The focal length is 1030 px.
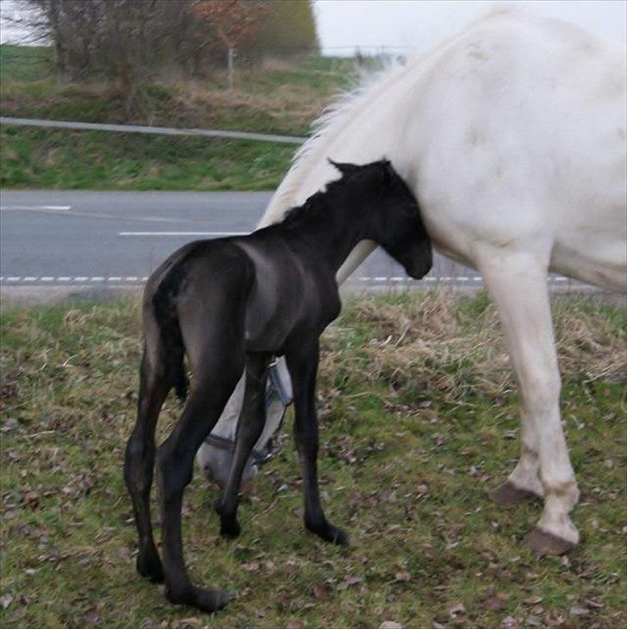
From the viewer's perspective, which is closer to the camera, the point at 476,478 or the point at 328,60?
the point at 476,478

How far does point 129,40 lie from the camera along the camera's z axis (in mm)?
19031

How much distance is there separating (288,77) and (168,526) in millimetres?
15504

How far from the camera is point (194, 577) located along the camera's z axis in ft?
14.6

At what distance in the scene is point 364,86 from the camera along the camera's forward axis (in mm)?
5121

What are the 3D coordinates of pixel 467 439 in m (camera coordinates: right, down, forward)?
(0.88, 0.72, 5.91)

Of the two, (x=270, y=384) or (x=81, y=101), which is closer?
(x=270, y=384)

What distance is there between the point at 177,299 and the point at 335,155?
1.37 metres

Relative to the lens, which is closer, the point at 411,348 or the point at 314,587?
the point at 314,587

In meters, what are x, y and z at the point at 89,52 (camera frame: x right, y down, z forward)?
(-4.26, -4.96, 19.56)

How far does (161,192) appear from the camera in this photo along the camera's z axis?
17297 millimetres

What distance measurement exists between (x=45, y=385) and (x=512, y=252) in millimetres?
2983

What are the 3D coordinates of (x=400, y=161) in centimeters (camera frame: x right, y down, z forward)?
(41, -72, 484)

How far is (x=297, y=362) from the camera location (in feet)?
14.3

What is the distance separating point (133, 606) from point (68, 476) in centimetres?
131

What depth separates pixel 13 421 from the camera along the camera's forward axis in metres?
5.78

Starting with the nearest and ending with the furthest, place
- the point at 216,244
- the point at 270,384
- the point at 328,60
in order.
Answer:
the point at 216,244, the point at 270,384, the point at 328,60

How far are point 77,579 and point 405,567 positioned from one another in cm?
144

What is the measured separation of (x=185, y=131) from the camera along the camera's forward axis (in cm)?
1978

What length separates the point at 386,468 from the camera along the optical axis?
5.55m

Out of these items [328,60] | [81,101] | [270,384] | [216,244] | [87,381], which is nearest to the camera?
[216,244]

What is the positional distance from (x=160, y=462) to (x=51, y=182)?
50.0 feet

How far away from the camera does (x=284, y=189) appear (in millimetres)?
4875
